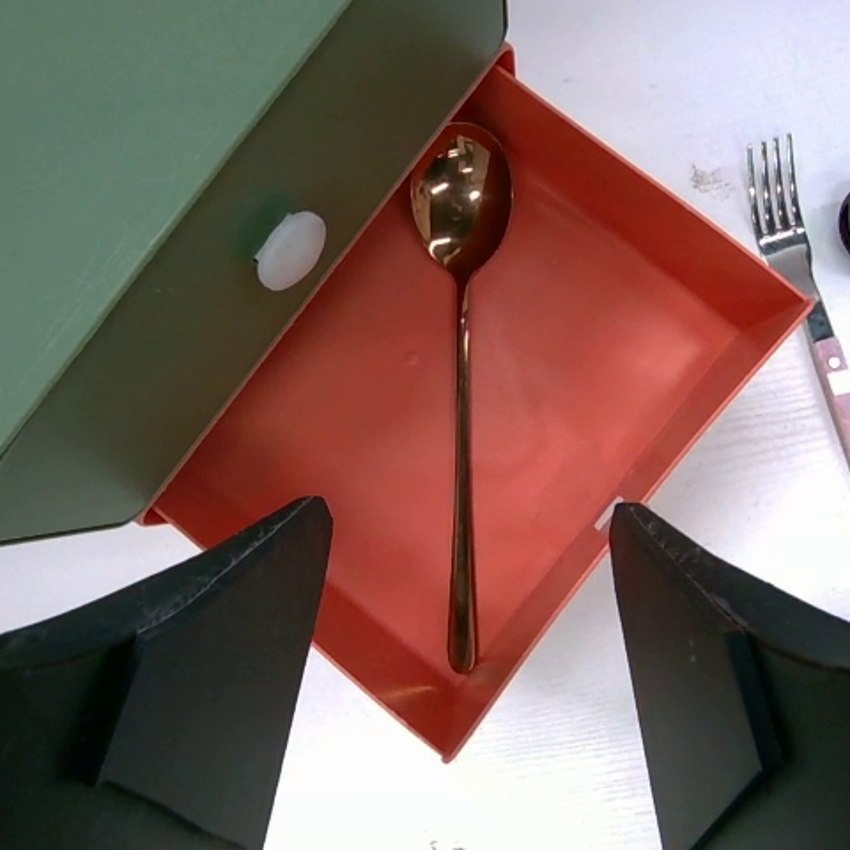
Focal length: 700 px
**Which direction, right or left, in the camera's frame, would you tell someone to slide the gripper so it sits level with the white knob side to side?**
Left

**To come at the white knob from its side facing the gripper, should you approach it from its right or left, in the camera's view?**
Right

